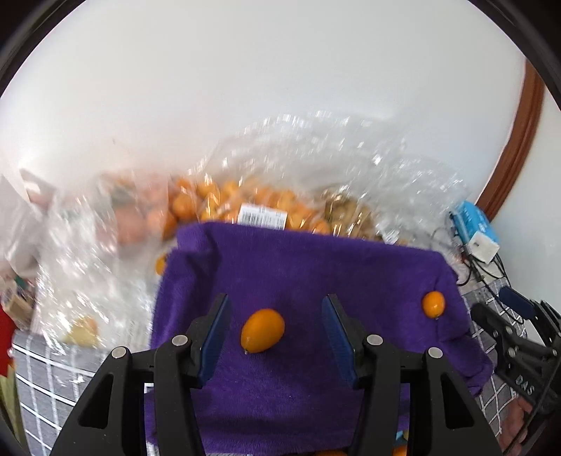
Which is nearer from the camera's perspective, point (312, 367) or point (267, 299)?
point (312, 367)

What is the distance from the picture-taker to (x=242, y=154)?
0.800 ft

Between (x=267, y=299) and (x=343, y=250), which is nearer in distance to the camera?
(x=267, y=299)

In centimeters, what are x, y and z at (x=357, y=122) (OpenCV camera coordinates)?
(9.1, -13.6, 20.5)

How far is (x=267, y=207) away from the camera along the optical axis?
0.846 ft

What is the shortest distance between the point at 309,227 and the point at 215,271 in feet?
0.401

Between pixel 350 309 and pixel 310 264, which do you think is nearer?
pixel 350 309

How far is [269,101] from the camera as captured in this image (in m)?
0.249

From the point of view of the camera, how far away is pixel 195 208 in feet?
0.837

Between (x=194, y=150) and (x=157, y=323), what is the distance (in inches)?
9.77

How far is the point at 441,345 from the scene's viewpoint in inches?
7.30

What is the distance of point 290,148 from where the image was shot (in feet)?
0.848

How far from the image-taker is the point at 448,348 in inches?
7.11

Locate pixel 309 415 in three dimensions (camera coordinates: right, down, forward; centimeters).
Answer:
(2.8, 14.5, 13.7)

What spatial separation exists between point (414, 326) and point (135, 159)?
0.463 m

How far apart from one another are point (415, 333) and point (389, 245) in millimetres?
115

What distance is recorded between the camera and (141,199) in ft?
0.709
